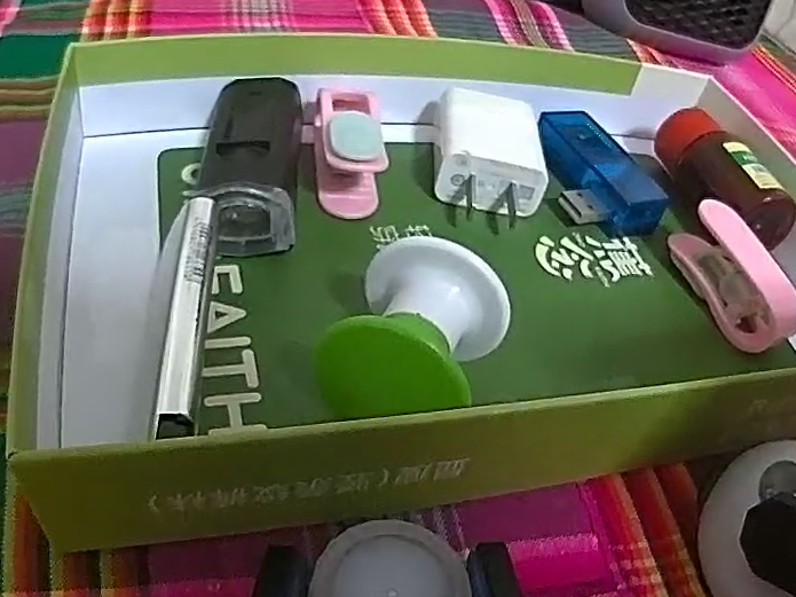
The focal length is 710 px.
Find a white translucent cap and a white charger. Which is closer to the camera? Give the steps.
White translucent cap: pixel (389, 595), depth ≈ 11.2 cm
White charger: pixel (485, 144), depth ≈ 19.8 cm
Depths: 11.2 < 19.8
Closer: white translucent cap
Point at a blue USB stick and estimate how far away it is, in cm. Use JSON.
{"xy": [606, 186], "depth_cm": 20.9}
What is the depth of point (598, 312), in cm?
19.0
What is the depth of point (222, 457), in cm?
10.9
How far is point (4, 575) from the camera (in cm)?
12.0
